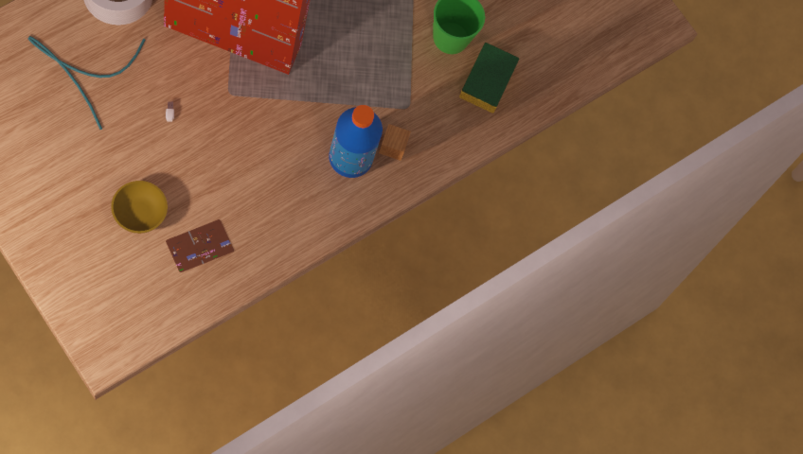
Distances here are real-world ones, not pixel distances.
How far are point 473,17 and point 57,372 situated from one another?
113.3cm

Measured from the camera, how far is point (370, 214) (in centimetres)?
265.7

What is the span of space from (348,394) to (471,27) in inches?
31.69

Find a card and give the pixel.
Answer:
[200,246]

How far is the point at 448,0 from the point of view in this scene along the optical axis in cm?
271.8

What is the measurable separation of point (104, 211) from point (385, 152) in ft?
1.389

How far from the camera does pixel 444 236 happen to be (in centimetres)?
353.7

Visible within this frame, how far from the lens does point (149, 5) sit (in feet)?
8.882

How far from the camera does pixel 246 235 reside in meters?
2.620

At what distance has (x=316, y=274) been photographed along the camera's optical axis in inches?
136.82

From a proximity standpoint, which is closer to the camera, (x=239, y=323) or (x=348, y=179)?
(x=348, y=179)

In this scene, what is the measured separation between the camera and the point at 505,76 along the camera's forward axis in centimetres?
272.7

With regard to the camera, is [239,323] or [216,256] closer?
[216,256]

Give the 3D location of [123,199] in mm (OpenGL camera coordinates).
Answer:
(-403, 40, -2603)

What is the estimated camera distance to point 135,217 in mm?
2602

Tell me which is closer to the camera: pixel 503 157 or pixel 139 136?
pixel 139 136

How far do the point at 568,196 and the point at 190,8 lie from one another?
119.7 centimetres

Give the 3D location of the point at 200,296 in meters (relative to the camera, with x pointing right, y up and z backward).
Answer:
(-0.289, -0.100, -2.580)
